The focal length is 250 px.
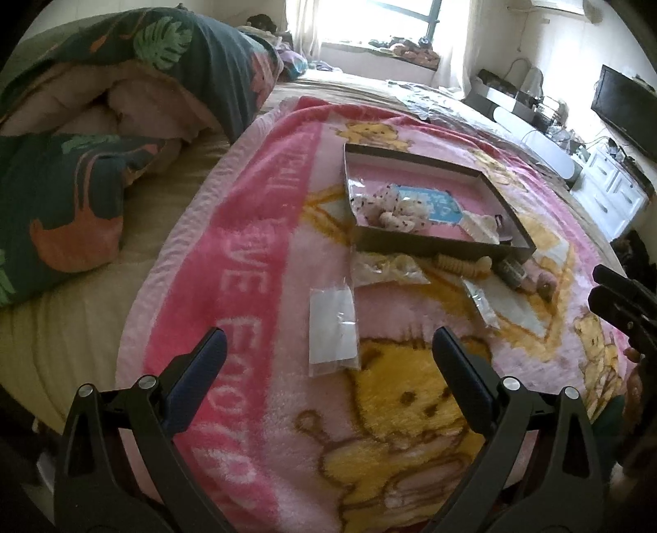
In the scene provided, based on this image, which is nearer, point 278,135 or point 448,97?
point 278,135

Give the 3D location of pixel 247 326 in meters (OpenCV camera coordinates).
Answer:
(-0.072, 0.058, 0.212)

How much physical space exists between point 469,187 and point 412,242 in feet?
0.94

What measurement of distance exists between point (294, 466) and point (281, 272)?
18.4 cm

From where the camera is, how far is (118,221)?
0.24m

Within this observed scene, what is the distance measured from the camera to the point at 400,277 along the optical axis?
0.838 feet

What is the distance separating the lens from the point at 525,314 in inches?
9.85

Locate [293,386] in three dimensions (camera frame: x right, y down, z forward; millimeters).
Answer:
(-27, 99, 181)

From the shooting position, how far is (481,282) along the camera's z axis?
11.05 inches

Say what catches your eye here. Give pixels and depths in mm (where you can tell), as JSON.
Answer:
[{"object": "television", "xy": [624, 107]}, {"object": "bunched floral duvet", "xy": [122, 90]}, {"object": "white dresser", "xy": [612, 197]}, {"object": "spotted white scrunchie", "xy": [388, 207], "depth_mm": 306}, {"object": "dark shallow box tray", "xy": [435, 166], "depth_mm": 435}, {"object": "beige ribbed hair clip", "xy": [462, 265], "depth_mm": 278}]

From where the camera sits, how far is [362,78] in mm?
1317

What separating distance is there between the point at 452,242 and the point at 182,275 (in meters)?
0.30

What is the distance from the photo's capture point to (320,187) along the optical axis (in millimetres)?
371

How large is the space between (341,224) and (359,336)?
0.16 meters

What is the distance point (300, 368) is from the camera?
0.19 metres

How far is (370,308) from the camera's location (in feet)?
0.78

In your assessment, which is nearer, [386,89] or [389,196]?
[389,196]

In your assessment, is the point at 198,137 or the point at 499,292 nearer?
the point at 499,292
